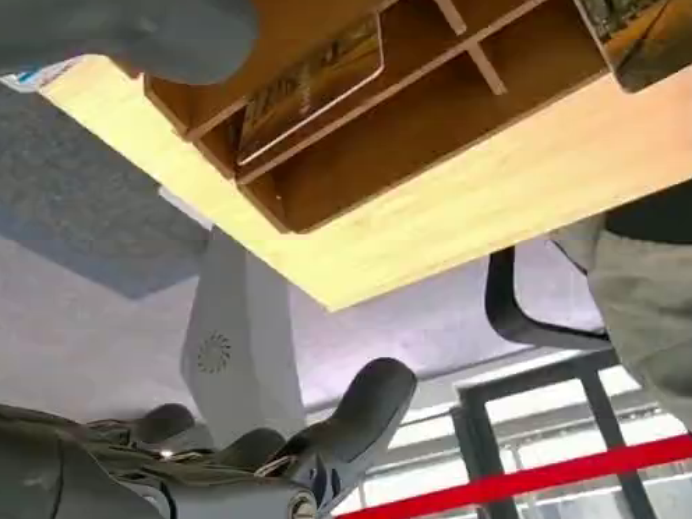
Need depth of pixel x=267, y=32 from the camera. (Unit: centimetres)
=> 22.3cm
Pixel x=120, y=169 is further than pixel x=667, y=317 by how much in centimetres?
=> 72.5cm
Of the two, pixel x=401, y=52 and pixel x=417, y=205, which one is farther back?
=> Pixel x=417, y=205
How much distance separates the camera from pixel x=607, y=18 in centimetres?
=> 20.2cm
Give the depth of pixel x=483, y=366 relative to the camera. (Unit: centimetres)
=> 326.1cm
